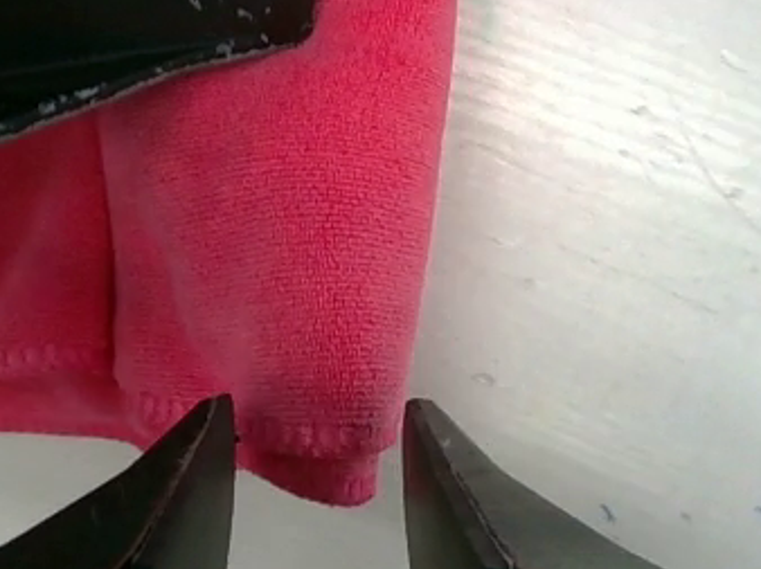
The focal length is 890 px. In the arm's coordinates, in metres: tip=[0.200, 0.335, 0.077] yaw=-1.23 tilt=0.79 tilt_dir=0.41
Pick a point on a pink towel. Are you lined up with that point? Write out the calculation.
Pink towel: at (219, 232)
Going straight down, the gripper lands at: (321, 406)
Gap right in the picture ≈ -0.020 m
Gap up in the picture ≈ 0.031 m
Picture right, in the arm's axes = (cos(yaw), sin(yaw)) = (cos(-1.23), sin(-1.23)) = (0.334, -0.942)
Picture up, in the arm's axes = (-sin(yaw), cos(yaw)) = (0.942, 0.334)
Move = gap right * picture right + gap up * picture up = -0.020 * (0.334, -0.942) + 0.031 * (0.942, 0.334) = (0.023, 0.029) m
Target = tip + move = (0.200, 0.335) + (0.023, 0.029) = (0.223, 0.364) m
Length of the move = sqrt(0.023^2 + 0.029^2) = 0.037 m
Lined up (within 0.02 m)? 0.037 >= 0.02, so no
